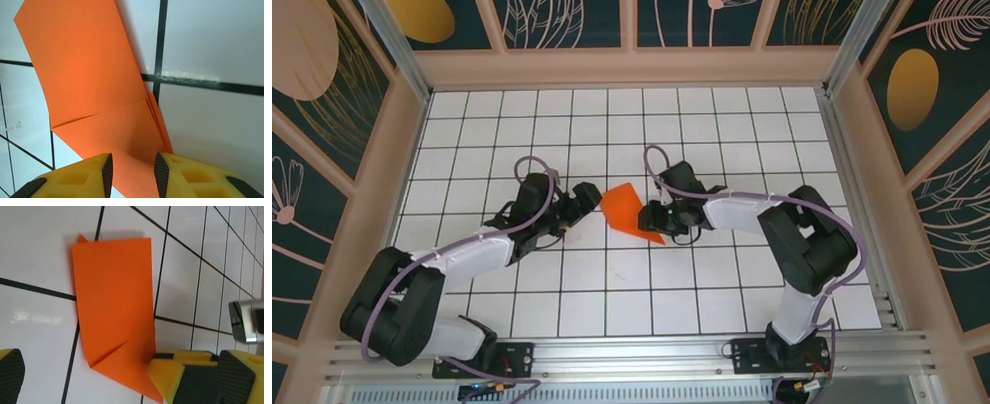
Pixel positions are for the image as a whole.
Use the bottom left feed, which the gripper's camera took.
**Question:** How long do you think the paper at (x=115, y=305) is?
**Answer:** 13.1cm

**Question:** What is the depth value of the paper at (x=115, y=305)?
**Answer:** 20.0cm

